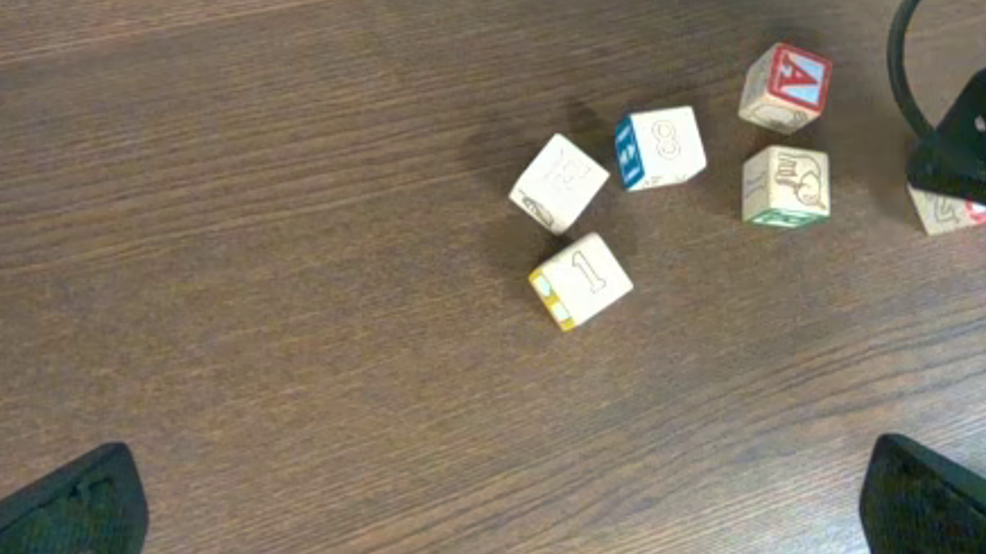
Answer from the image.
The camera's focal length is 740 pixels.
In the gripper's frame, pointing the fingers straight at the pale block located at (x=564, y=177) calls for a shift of 0.025 metres right and 0.054 metres down.
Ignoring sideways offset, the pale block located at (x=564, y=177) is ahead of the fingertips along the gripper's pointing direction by 0.230 metres.
